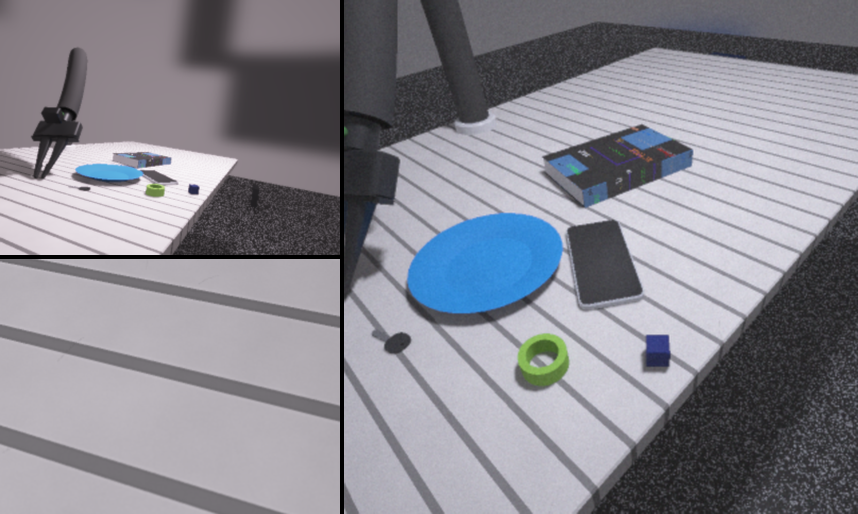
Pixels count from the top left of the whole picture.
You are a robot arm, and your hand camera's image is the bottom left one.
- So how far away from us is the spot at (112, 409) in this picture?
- 18.9cm
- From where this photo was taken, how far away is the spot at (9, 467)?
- 17.7cm
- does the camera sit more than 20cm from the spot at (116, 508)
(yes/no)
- No
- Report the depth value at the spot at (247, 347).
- 20.5cm
